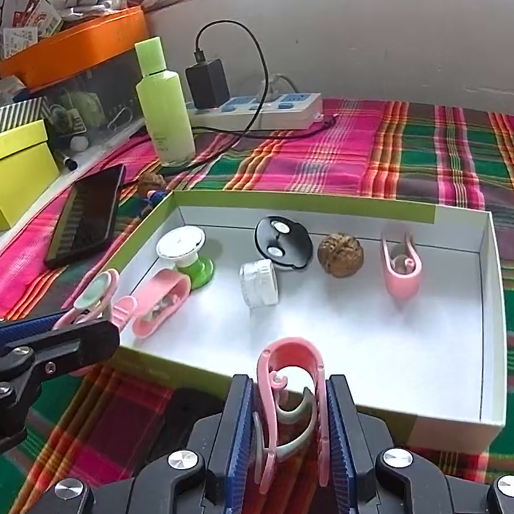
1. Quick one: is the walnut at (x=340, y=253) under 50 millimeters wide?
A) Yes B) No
A
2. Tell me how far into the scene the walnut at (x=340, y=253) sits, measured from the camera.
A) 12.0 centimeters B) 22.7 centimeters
B
